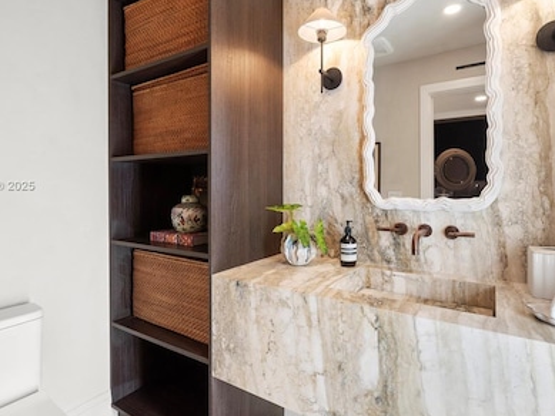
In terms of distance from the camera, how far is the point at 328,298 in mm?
1130

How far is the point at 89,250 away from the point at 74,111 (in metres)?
0.70

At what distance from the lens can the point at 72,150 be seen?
5.57ft

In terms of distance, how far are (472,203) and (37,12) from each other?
2.09 meters

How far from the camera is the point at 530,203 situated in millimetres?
1165

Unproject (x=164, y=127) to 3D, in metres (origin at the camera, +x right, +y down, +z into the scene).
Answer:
(-0.57, -0.43, 1.73)

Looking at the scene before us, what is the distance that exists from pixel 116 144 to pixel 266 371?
1399 millimetres

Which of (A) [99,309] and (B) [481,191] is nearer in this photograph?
(B) [481,191]

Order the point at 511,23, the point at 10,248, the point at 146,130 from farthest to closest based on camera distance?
the point at 146,130, the point at 10,248, the point at 511,23

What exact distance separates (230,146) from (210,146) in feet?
0.38

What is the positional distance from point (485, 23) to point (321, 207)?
1.06m

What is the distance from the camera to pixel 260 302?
4.23ft

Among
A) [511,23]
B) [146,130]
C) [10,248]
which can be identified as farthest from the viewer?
[146,130]

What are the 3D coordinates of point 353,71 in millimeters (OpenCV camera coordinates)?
(379, -672, 1529)

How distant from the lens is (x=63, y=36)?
163 cm

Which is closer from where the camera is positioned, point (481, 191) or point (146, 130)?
point (481, 191)

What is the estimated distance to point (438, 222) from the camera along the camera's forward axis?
4.47ft

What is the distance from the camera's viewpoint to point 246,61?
4.96 feet

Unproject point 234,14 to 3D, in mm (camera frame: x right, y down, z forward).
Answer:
(-183, -877, 1443)

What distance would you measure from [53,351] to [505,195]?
2111 millimetres

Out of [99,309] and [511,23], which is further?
[99,309]

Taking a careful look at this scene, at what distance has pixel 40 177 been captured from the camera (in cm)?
160

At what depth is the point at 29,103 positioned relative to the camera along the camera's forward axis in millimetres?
1540
